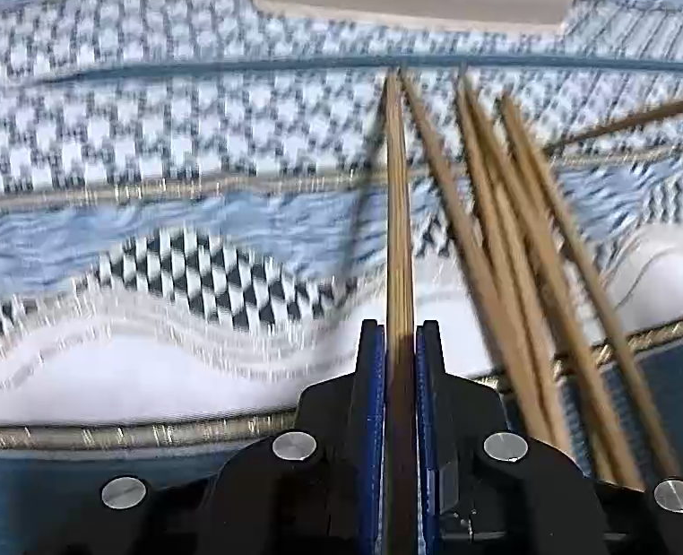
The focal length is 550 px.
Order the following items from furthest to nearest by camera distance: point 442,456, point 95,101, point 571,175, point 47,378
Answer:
1. point 571,175
2. point 95,101
3. point 47,378
4. point 442,456

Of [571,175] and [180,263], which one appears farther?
[571,175]

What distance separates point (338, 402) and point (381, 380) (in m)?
0.011

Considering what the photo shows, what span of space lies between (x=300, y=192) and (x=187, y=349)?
80 millimetres

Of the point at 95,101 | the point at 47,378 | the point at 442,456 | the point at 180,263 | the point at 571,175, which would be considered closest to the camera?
the point at 442,456

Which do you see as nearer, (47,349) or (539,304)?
(47,349)

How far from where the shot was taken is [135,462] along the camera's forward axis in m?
0.173

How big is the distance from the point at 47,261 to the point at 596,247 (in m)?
0.237

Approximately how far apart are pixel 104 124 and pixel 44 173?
3.6 cm

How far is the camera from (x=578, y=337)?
20.6 centimetres

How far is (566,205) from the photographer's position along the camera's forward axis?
237 mm

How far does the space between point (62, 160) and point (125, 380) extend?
0.100m

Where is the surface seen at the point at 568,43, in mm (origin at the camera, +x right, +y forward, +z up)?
(138, 296, 141)

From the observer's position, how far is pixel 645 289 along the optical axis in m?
0.230

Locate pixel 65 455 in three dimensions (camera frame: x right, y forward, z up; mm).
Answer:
(-96, 169, -64)

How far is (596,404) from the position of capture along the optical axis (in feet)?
0.637

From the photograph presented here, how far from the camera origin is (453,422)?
0.090 metres

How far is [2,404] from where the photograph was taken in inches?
6.73

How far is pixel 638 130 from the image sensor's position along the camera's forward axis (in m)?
0.276

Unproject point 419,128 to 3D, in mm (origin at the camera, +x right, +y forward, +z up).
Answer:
(36, 249, 69)

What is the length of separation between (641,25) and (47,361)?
41.0 cm

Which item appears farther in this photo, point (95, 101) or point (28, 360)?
point (95, 101)

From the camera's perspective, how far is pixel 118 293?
197 millimetres
